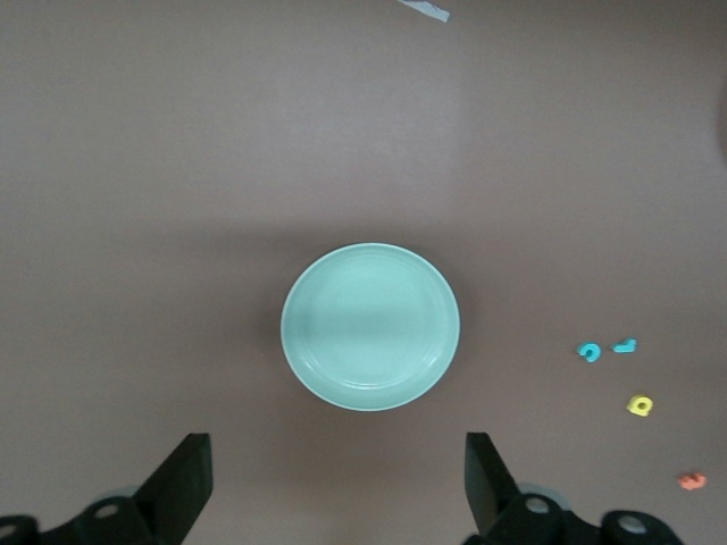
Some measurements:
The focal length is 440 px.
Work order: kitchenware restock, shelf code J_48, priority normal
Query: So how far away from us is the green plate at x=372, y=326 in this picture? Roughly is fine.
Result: About 513 mm.
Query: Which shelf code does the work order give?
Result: J_48
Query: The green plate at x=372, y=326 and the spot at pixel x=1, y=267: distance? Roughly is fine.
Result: Roughly 412 mm.
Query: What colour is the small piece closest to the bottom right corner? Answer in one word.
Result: Orange
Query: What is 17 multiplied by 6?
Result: 102
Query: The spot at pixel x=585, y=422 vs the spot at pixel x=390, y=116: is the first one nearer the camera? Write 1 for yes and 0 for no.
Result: 0
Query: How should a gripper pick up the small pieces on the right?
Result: Gently, one at a time
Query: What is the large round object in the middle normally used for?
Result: Serving or holding food
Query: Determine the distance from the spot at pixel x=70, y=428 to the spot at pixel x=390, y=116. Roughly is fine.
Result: Approximately 521 mm.
